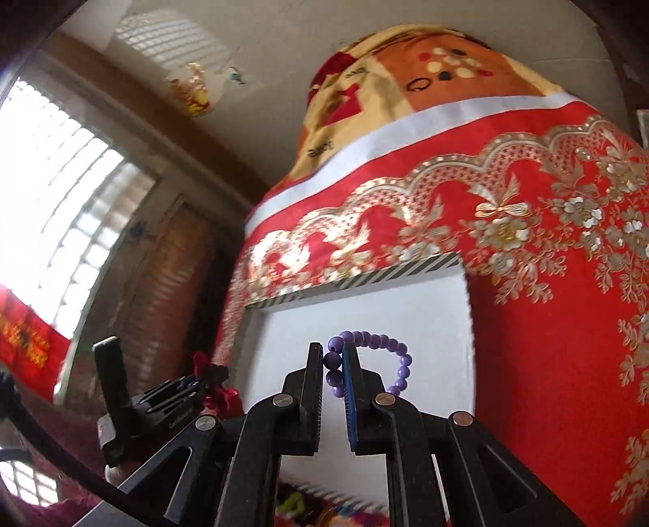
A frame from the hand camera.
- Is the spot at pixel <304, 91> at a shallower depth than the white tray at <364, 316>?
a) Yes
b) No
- b)
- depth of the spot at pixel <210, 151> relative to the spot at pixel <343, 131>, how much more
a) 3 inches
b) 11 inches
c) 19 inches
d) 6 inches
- b)
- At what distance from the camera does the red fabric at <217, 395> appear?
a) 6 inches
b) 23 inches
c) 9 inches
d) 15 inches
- c)
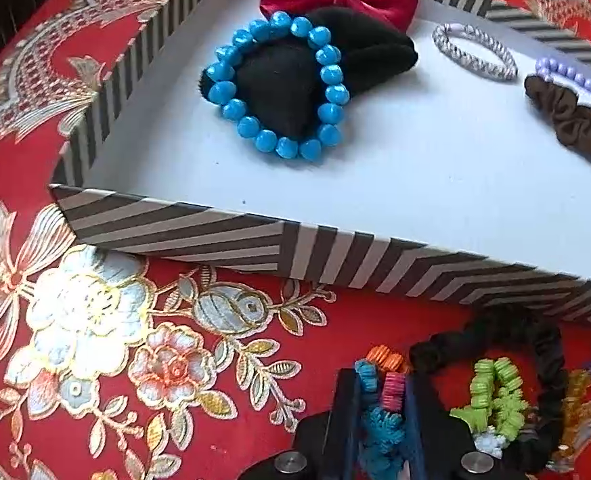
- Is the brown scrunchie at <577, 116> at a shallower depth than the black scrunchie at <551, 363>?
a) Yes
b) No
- b)
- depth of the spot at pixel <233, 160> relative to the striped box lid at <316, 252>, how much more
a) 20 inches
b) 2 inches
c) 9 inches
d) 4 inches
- b)
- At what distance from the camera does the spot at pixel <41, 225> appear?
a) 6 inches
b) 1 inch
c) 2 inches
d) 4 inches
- a)
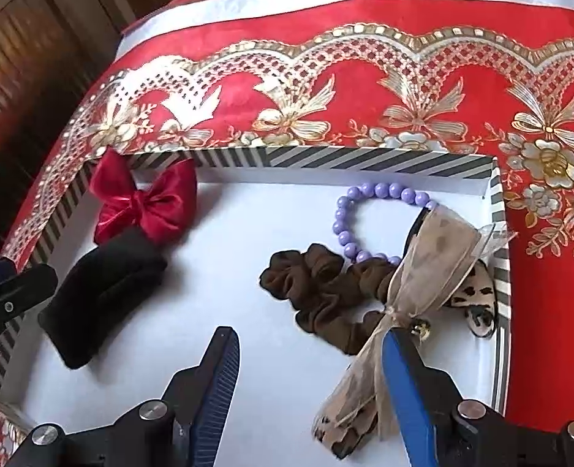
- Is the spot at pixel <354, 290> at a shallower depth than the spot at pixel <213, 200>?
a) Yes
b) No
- a)
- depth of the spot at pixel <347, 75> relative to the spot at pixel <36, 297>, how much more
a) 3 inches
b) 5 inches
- b)
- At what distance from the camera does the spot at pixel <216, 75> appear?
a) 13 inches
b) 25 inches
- a)
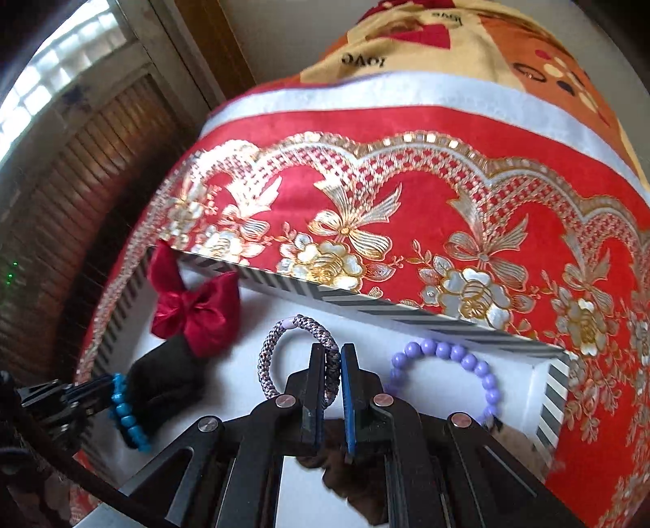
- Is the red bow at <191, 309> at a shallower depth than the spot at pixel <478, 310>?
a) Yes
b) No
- b)
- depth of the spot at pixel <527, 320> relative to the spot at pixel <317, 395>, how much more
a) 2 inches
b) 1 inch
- a)
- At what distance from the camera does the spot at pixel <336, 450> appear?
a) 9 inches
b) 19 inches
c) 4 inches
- c)
